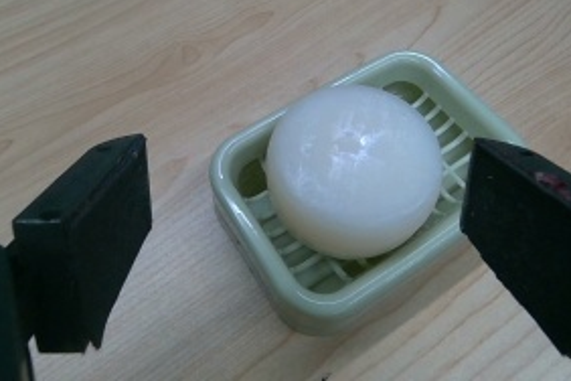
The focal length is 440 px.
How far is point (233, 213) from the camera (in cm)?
17.0
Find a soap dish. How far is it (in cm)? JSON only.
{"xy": [324, 290], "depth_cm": 16.2}
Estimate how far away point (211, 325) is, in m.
0.179
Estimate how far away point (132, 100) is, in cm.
23.6
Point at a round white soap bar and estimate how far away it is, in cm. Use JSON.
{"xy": [353, 157], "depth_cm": 15.6}
